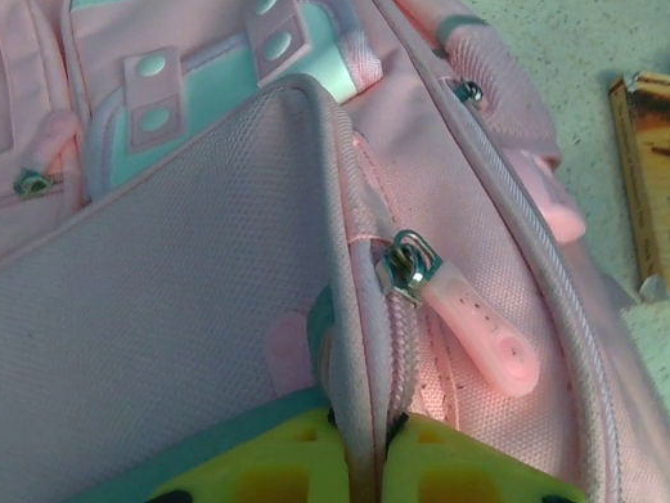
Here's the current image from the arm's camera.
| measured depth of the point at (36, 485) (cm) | 14 |
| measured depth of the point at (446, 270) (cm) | 10 |
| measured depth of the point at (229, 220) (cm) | 13 |
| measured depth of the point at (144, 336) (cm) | 13 |
